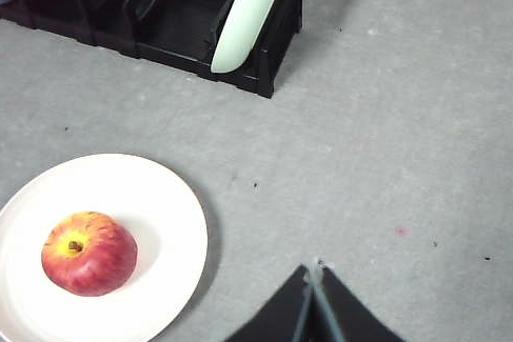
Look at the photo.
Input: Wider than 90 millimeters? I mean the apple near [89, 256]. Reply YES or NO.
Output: NO
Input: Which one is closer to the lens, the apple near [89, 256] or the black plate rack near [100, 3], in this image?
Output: the apple
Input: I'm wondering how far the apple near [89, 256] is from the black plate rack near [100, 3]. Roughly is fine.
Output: around 32 centimeters
